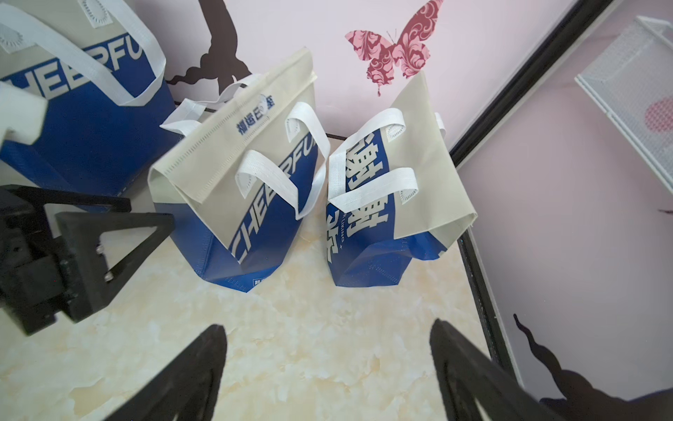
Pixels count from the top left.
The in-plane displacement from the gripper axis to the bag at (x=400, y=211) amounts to 7.9 cm to the right and 3.8 cm down.
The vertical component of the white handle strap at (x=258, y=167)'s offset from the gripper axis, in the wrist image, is 2.1 cm up.
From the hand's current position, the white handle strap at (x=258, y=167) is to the left.
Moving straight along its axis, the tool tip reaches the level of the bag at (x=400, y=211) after 16.9 cm.
